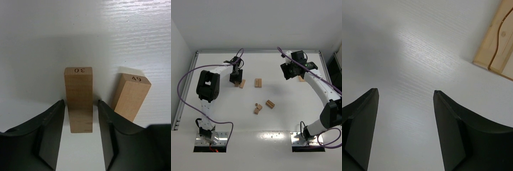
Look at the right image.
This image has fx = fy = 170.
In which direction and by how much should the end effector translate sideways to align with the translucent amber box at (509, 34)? Right: 209mm
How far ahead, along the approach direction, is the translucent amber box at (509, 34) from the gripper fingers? ~191mm
